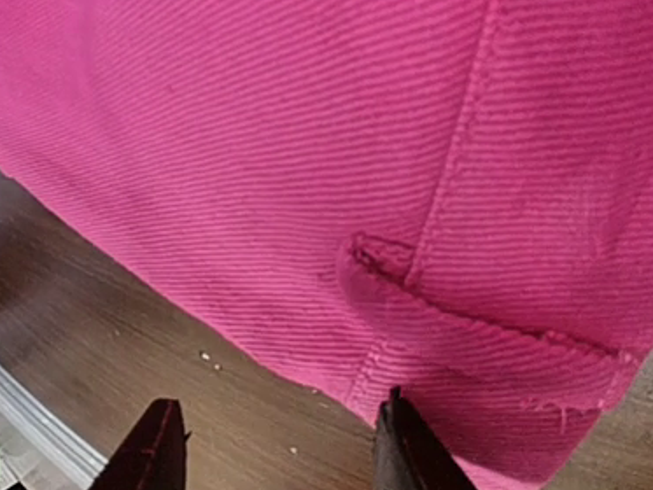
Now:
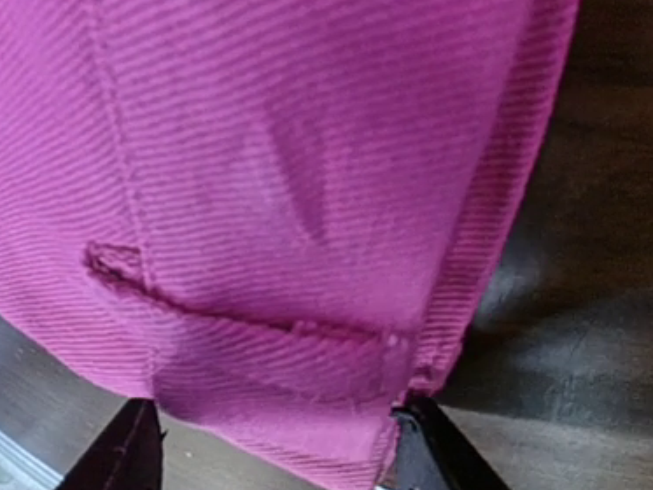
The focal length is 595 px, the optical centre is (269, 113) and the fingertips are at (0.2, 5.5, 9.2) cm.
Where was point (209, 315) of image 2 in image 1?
[466, 317]
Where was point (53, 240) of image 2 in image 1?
[288, 227]
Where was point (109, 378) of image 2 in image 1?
[300, 370]
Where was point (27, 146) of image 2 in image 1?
[301, 132]
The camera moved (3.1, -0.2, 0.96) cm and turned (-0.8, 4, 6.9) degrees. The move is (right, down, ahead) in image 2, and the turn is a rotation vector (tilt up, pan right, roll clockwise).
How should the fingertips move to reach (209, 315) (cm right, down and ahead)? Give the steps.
Match in image 1: (466, 317)
Lens distortion: large, but it mostly cancels out here
With the camera's turn undone = (466, 317) rotated by (0.8, -4, -6.9) degrees = (442, 282)
Parallax in x = 442 - 209 = 233 px
Pixels from centre = 442 - 269 = 173 px
Depth = (focal length * move right - pixels from centre * move ahead) / parallax = (595 * 3.1 - 173 * 0.96) / 233 = (1844.5 - 166.08) / 233 = 1678.42 / 233 = 7.2 cm
Right of the camera = (x - centre x) * depth / focal length = (209 - 269) * 7.2 / 595 = -0.7 cm
Down from the camera = (y - centre y) * depth / focal length = (315 - 113) * 7.2 / 595 = 2.4 cm
Offset = (right, down, depth) - fingertips = (-0.7, 2.4, 7.2) - (0.2, 5.5, 9.2) = (-0.9, -3.1, -2.0) cm
Would the fingertips close on that exact spot? no
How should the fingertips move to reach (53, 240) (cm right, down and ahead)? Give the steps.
Match in image 1: (288, 227)
Lens distortion: large, but it mostly cancels out here
With the camera's turn undone = (288, 227) rotated by (0.8, -4, -6.9) degrees = (260, 218)
Parallax in x = 260 - 53 = 207 px
Pixels from centre = 260 - 269 = -9 px
Depth = (focal length * move right - pixels from centre * move ahead) / parallax = (595 * 3.1 - (-9) * 0.96) / 207 = (1844.5 - (-8.64)) / 207 = 1853.14 / 207 = 9.0 cm
Right of the camera: about -3.5 cm
Down from the camera: about 2.0 cm
Offset = (right, down, depth) - fingertips = (-3.5, 2.0, 9.0) - (0.2, 5.5, 9.2) = (-3.7, -3.5, -0.2) cm
Would the fingertips close on that exact spot? no
